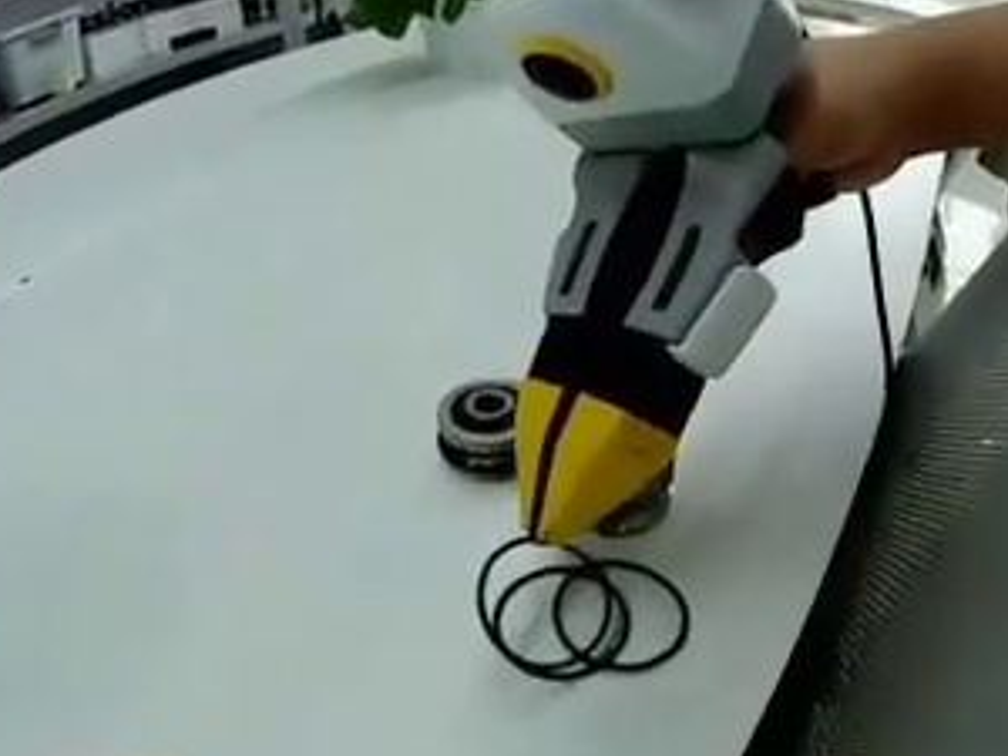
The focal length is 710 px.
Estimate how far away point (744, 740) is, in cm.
19.2
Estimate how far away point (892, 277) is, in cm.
39.3
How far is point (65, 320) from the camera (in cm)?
40.7
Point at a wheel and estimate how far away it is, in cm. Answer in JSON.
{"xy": [482, 428], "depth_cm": 27.1}
